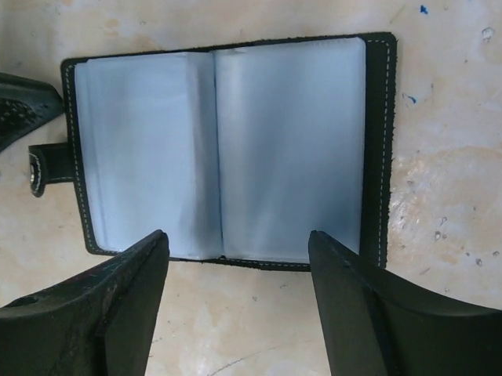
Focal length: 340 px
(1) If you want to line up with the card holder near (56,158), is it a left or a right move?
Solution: left
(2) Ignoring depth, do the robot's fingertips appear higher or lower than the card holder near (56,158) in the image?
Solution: lower
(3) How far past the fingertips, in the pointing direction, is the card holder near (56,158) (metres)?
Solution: 0.045
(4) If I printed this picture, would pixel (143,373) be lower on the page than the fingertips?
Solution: yes
